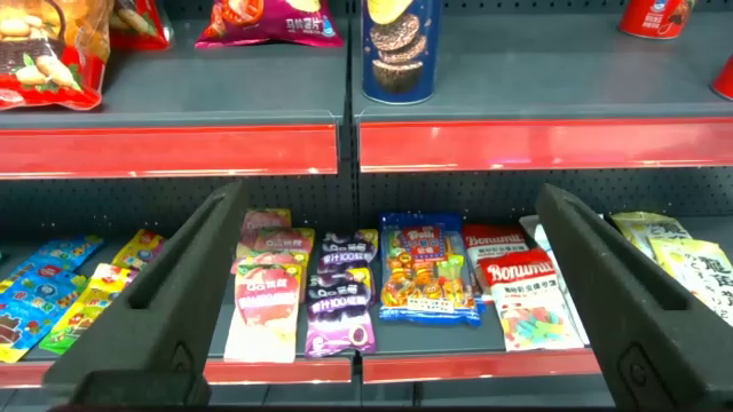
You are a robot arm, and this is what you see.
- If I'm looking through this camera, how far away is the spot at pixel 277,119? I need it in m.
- About 0.291 m
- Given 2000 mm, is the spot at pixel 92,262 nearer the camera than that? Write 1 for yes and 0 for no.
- 1
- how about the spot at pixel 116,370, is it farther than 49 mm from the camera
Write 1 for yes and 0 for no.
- 1
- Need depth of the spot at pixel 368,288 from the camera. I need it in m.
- About 0.648 m
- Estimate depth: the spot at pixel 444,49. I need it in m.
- About 0.409 m
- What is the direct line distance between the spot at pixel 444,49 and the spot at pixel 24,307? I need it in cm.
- About 82.2 cm
